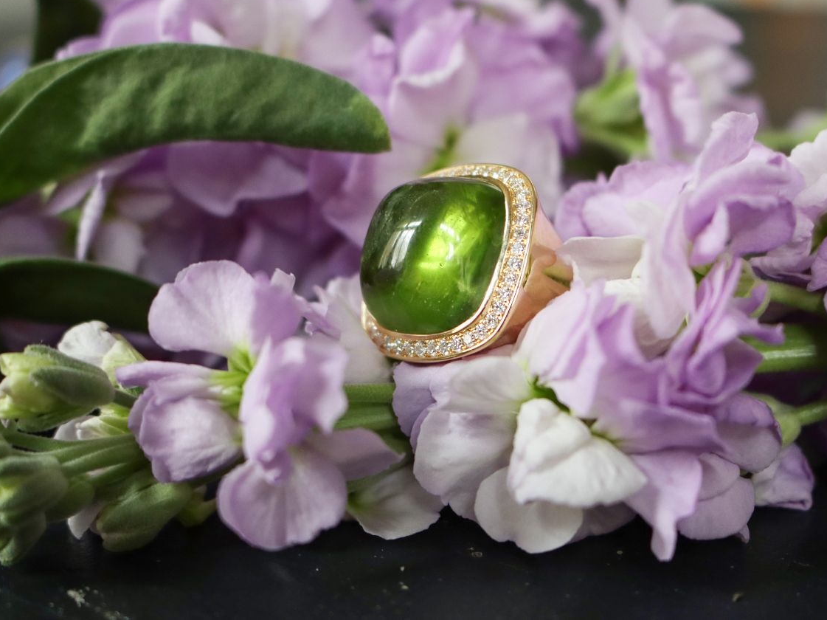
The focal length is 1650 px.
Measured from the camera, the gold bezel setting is 17 cm away.
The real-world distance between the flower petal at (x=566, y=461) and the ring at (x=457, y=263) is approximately 3 cm.
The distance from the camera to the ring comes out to 17 cm.
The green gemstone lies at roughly 17 cm from the camera.
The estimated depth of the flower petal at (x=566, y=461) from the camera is 15 cm.
